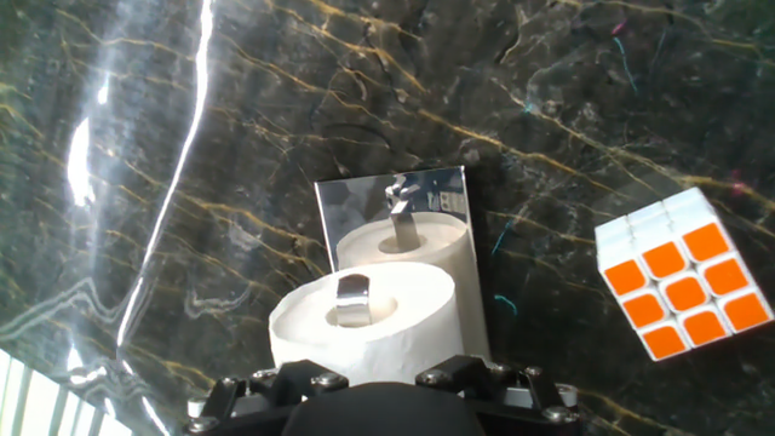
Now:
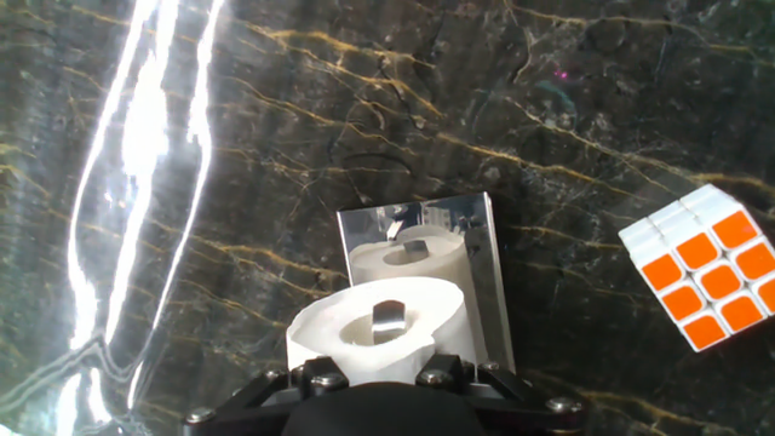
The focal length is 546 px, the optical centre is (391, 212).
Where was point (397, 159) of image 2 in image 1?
[377, 132]
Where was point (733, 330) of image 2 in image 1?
[694, 343]
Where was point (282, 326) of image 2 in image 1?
[258, 286]
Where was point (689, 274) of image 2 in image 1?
[654, 282]
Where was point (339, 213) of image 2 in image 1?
[317, 183]
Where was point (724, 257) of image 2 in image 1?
[692, 269]
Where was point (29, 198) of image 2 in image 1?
[24, 138]
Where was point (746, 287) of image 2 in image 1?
[712, 302]
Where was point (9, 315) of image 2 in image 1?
[7, 248]
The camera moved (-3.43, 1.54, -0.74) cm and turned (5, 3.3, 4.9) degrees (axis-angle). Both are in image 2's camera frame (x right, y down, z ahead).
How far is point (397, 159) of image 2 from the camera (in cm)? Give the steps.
In image 1: (377, 132)
Lens distortion: small
Corrected for the turn = (377, 132) rotated by (-5, -3.3, -4.9) degrees = (341, 183)
Disparity in x = 341 - 397 = -56 px
Pixels from centre = 341 - 391 = -50 px
Depth = (focal length * move right - pixels from centre * move ahead) / disparity = (546 * (-3.43) - (-50) * (-0.74)) / (-56) = (-1872.78 - 37) / (-56) = -1909.78 / (-56) = 34.1 cm
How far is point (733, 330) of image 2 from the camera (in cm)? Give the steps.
In image 1: (694, 343)
Lens distortion: small
Corrected for the turn = (694, 343) rotated by (-5, -3.3, -4.9) degrees = (672, 365)
Disparity in x = 672 - 733 = -61 px
Pixels from centre = 672 - 391 = 281 px
Depth = (focal length * move right - pixels from centre * move ahead) / disparity = (546 * (-3.43) - 281 * (-0.74)) / (-61) = (-1872.78 - (-207.94)) / (-61) = -1664.84 / (-61) = 27.3 cm
